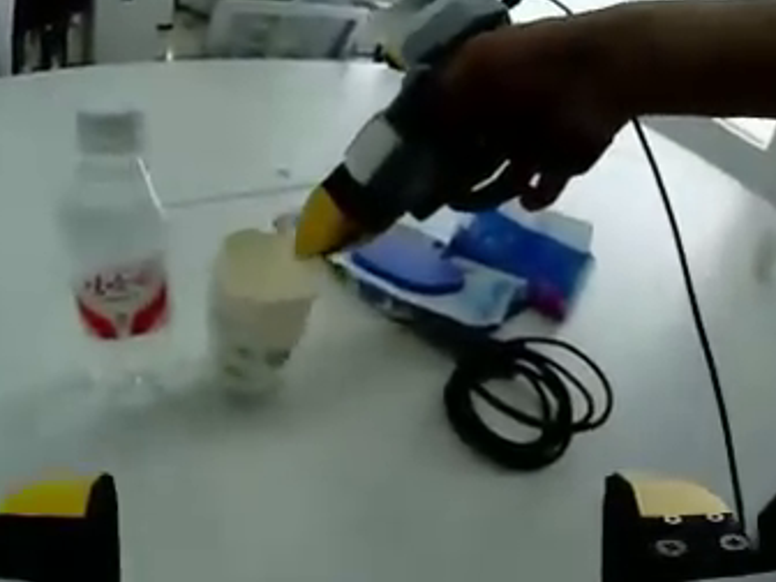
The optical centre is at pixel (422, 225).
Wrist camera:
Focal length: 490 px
Give the position of the bottle in the camera frame (x right, y down, z forward), in centimeters.
Answer: (-12.0, -1.5, 19.2)
Relative to the camera, where is the paper cup? Axes are x right, y down, z forward; units are centimeters.
Answer: (-6.4, 2.3, 25.8)
